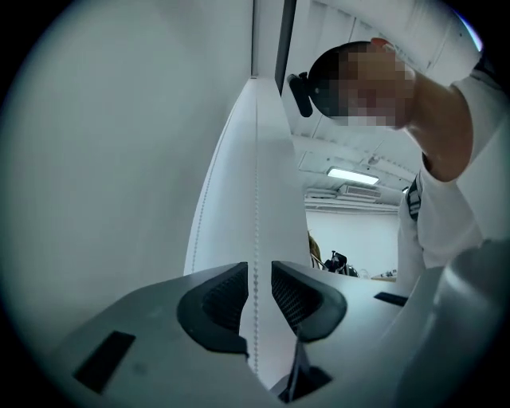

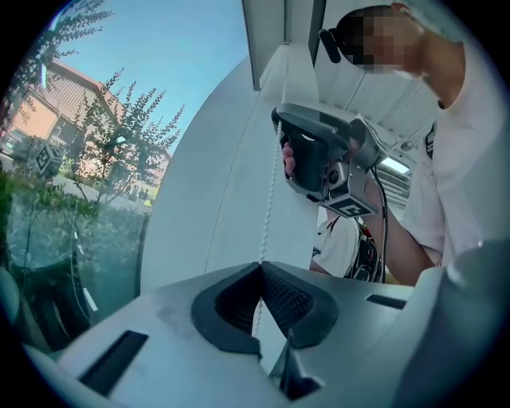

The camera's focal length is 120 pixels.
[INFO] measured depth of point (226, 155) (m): 0.26
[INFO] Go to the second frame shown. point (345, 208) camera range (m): 0.14
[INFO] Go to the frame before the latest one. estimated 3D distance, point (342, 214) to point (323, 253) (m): 1.18
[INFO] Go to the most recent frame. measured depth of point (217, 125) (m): 0.28
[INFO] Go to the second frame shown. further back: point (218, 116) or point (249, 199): point (218, 116)
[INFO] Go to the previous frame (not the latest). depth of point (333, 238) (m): 2.47
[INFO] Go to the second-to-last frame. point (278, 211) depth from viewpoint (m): 0.22
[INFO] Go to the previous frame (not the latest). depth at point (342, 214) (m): 2.70
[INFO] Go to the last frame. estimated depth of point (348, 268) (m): 0.42
